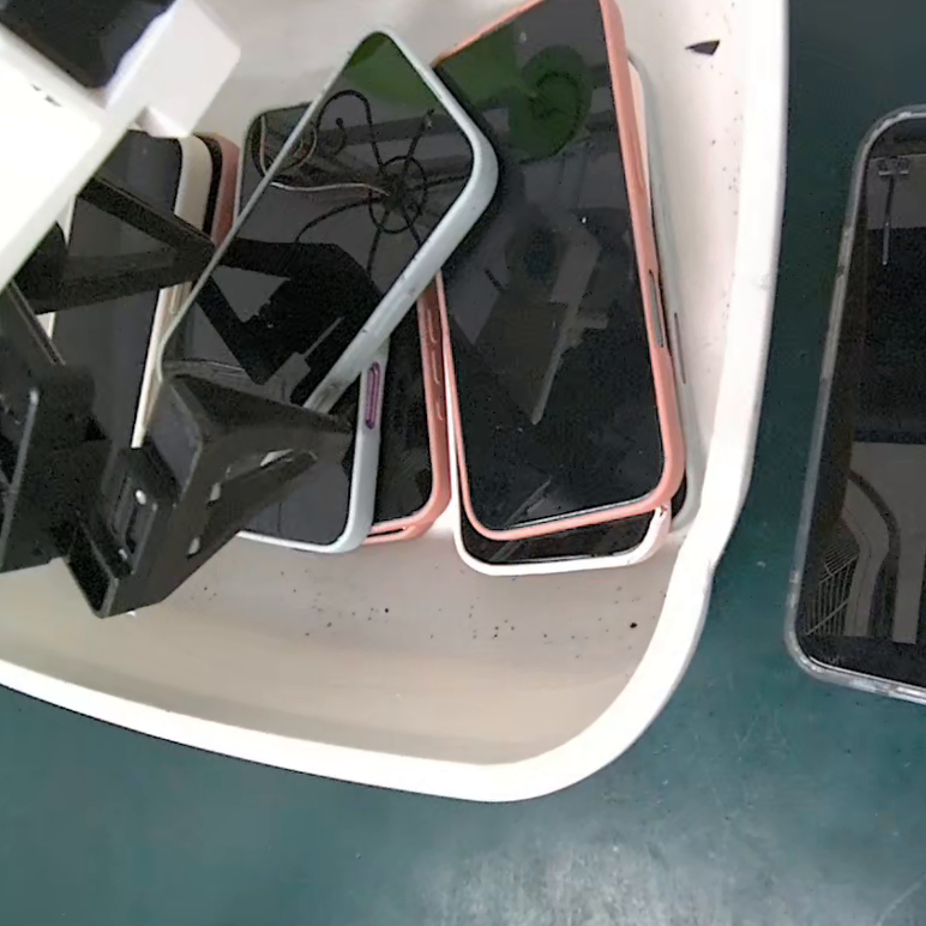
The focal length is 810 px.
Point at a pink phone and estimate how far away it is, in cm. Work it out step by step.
Position in the image: (560, 371)
Edge pixels: (514, 11), (579, 526)
Size in pixels = √((579 − 514)² + (526 − 11)²) = 519 px
Actual size ≈ 15.2 cm
Distance = focal length × actual size / size in pixels = 810 × 15.2 / 519 = 23.7 cm
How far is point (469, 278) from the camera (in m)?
0.262
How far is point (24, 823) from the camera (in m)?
0.412
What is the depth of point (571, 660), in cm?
27.2
